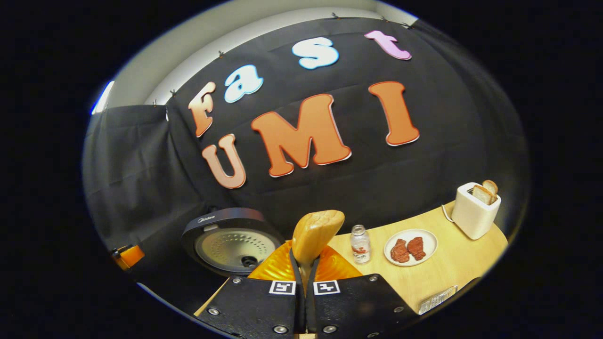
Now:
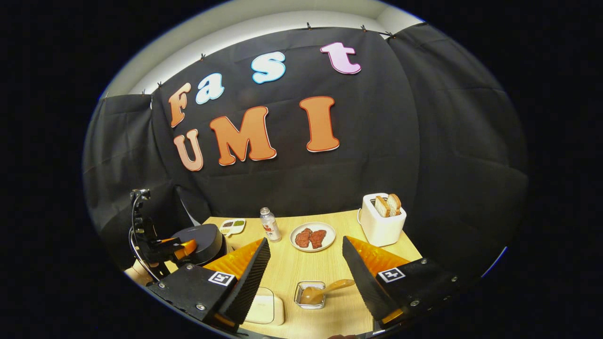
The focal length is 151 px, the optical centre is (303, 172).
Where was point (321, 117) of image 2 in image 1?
[397, 103]
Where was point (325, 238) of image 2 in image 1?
[425, 245]
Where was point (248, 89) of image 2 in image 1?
[297, 76]
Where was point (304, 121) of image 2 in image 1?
[378, 109]
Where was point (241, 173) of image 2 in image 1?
[302, 185]
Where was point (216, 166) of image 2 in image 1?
[266, 179]
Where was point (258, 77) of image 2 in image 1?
[307, 63]
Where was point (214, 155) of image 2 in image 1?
[261, 164]
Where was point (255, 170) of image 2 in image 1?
[321, 178]
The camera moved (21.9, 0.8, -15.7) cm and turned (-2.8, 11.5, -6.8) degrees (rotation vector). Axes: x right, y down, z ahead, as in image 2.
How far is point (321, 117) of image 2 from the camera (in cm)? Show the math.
In image 1: (397, 103)
Lens distortion: too large to triangulate
Depth by eye ≈ 66.8 cm
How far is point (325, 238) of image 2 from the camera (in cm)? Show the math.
In image 1: (425, 245)
Lens distortion: too large to triangulate
Depth by eye ≈ 56.6 cm
